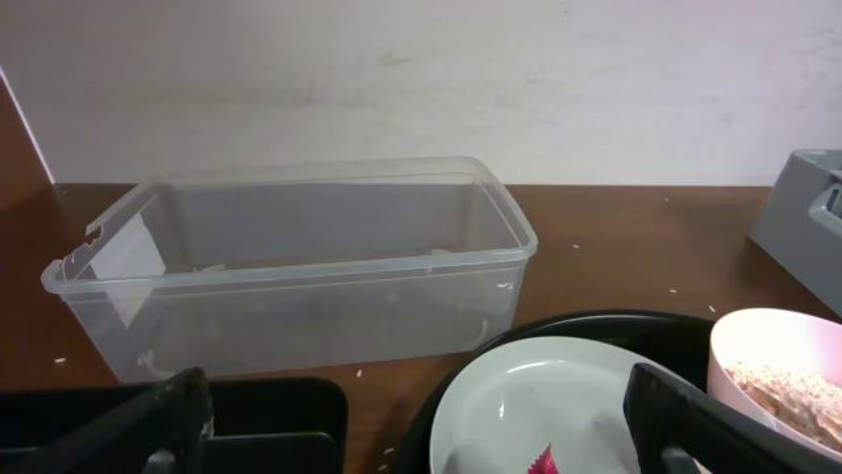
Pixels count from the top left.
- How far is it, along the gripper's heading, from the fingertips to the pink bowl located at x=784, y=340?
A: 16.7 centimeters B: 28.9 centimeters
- A
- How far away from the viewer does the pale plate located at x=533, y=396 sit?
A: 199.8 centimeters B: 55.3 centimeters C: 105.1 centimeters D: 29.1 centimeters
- D
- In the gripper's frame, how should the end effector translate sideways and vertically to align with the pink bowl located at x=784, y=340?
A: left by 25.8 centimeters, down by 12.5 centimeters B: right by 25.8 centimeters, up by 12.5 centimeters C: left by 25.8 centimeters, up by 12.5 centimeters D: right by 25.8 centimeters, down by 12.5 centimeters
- D
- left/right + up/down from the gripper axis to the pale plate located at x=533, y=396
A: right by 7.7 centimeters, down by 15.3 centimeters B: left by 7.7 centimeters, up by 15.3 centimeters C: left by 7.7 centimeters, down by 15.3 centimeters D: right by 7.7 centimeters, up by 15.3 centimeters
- A
